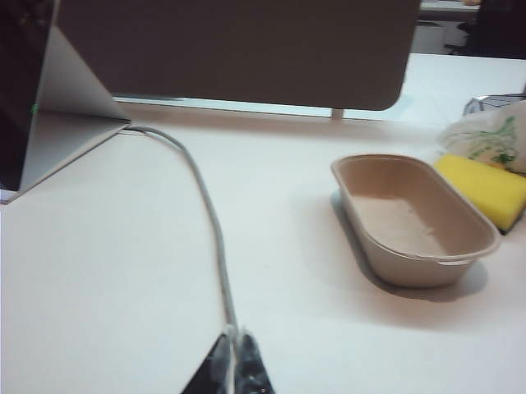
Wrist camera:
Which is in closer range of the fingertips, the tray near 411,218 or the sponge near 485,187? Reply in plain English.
Of the tray near 411,218 and the sponge near 485,187, the manipulator's fingertips sit nearer to the tray.
